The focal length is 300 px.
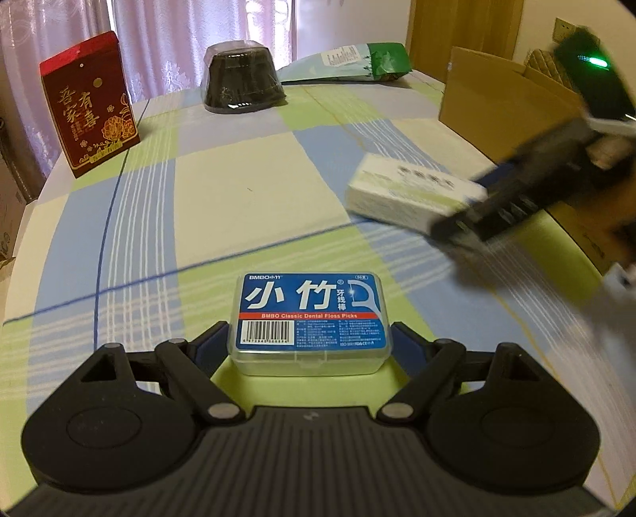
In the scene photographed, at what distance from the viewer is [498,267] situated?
0.21m

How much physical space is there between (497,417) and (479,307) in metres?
0.16

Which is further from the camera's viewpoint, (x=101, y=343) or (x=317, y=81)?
(x=317, y=81)

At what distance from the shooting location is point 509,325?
17.5 cm

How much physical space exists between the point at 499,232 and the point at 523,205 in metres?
0.02

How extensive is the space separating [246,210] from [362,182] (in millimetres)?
100

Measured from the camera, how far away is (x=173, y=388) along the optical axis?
7.2 cm

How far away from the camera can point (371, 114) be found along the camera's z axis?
0.39 m

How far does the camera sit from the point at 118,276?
0.642 ft

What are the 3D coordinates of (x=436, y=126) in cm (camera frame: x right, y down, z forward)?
(18.5, -18.9, 38.4)

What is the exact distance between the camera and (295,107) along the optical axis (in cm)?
40.1

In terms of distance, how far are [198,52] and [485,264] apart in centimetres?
139.1

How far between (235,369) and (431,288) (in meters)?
0.14

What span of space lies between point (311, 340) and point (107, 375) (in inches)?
3.38

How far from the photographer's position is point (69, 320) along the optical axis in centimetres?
16.6

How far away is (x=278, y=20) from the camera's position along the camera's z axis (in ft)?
3.37

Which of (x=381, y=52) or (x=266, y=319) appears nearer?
(x=266, y=319)

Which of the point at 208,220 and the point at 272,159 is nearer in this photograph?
the point at 208,220

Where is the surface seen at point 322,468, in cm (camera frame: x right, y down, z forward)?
(0.2, 3.9, 4.3)

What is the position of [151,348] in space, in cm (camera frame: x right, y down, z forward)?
(-10.1, 6.0, 16.1)

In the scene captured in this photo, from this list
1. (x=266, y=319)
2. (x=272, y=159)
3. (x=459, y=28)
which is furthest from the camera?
(x=459, y=28)

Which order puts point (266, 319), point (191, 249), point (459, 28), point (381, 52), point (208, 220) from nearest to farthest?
point (266, 319)
point (191, 249)
point (208, 220)
point (381, 52)
point (459, 28)

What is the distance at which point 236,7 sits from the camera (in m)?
0.93
